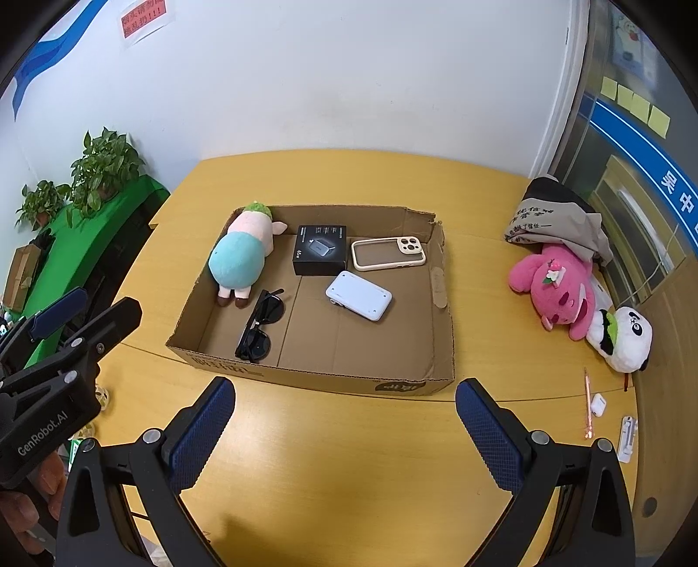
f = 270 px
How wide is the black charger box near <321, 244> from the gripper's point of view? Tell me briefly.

Probably around 10.1 centimeters.

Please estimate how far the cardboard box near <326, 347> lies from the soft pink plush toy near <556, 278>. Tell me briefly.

Straight line: 44.6 centimeters.

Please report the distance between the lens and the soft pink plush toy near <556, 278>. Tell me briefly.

38.5 centimeters.

